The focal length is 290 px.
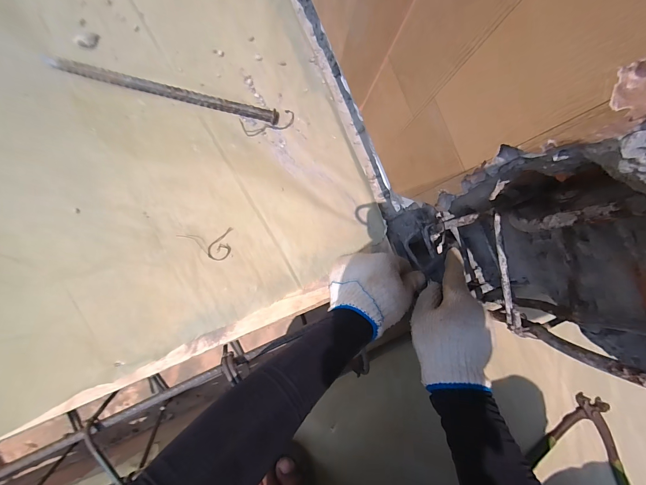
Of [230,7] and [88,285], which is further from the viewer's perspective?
[230,7]

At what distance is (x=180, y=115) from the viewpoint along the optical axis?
43.7cm

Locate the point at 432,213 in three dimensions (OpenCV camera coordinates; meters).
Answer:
(0.172, -0.046, 0.456)

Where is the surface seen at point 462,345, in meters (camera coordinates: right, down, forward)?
(0.153, 0.113, 0.319)

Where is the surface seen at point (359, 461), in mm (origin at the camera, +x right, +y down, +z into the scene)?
(57, 341, 453)

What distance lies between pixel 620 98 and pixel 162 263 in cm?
47.3

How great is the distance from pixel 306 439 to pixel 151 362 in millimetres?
251

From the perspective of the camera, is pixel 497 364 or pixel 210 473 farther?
pixel 497 364

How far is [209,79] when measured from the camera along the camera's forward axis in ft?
1.486

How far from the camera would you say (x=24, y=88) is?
40.4 cm

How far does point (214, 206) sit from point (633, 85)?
0.431 meters

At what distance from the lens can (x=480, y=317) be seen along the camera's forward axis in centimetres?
33.9

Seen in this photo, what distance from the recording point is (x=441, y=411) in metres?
0.318

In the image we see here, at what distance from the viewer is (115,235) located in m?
0.424

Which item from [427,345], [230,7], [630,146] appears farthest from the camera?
[230,7]

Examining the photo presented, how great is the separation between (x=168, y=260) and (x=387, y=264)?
0.313 m

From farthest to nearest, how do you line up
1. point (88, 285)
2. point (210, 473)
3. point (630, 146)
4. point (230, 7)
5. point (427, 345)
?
1. point (230, 7)
2. point (88, 285)
3. point (427, 345)
4. point (210, 473)
5. point (630, 146)

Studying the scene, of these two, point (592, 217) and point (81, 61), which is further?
point (81, 61)

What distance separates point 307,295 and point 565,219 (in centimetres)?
32.3

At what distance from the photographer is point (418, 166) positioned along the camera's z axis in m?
0.229

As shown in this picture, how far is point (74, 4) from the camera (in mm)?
435

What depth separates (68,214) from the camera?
0.405 metres

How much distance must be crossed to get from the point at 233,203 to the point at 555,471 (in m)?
0.681
